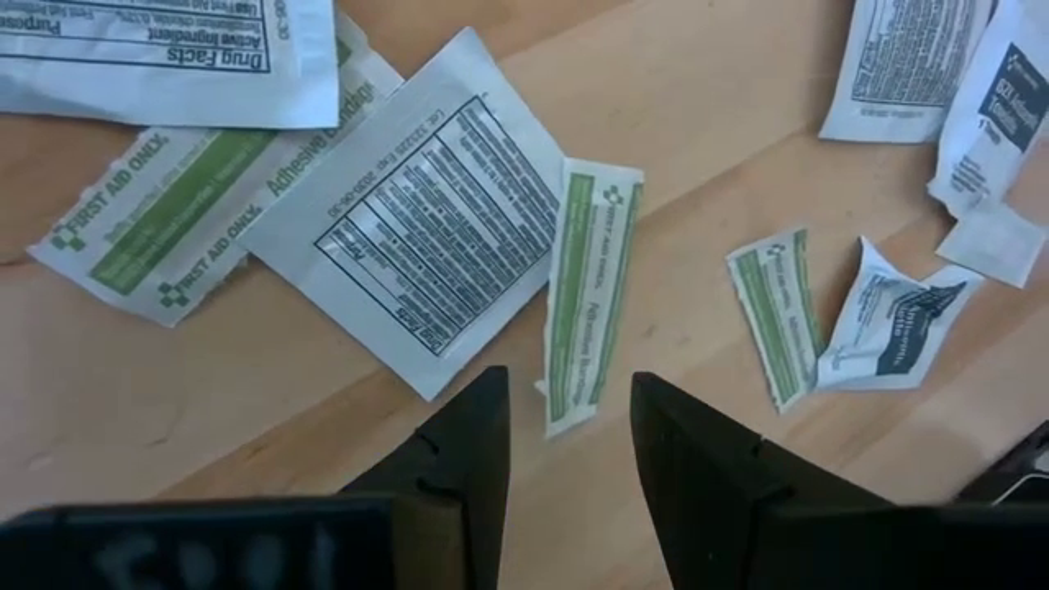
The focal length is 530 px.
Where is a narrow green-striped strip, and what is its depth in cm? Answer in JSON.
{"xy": [581, 182], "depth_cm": 11.4}
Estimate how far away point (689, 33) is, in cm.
11.3
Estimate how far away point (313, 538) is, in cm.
3.6
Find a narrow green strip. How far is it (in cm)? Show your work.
Position in the image: (148, 243)
Edges: (107, 285), (253, 131)
Apparent span = √((253 - 107)² + (285 - 131)²) = 212 px
Physical span ≈ 3.5 cm
Distance from the camera = focal length × physical span / apparent span = 530 × 3.5 / 212 = 8.8 cm
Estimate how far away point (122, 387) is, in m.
0.092
